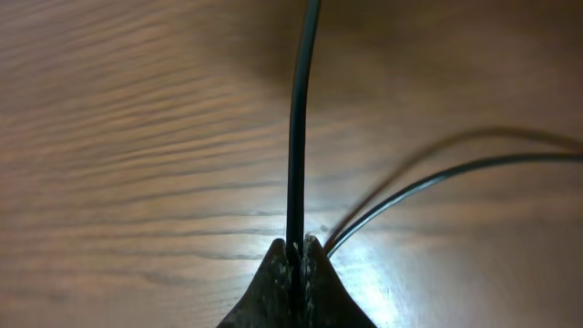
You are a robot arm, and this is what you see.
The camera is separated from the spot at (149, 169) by 0.187m.
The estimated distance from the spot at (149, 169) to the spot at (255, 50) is 0.099m.
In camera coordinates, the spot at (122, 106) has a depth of 0.181m.
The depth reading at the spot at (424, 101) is 0.161m.
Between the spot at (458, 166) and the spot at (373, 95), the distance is 0.063m.
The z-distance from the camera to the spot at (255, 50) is 0.166m.
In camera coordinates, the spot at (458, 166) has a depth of 0.165m.
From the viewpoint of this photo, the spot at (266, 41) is 0.164m away.
